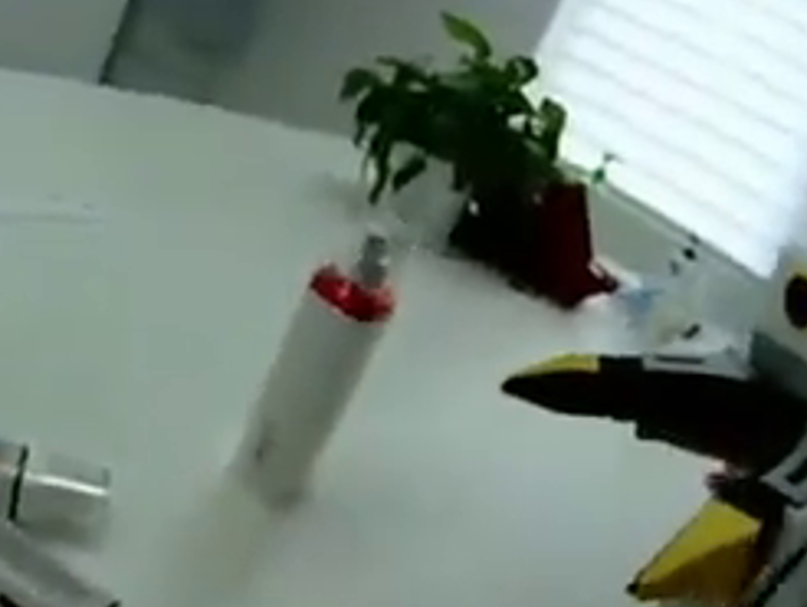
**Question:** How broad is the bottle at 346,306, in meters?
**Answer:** 0.044 meters

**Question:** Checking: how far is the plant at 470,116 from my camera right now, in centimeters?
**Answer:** 99.5 centimeters

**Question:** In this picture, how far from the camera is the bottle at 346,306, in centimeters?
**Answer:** 34.2 centimeters

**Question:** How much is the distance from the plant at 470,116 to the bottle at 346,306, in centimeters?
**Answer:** 75.0 centimeters

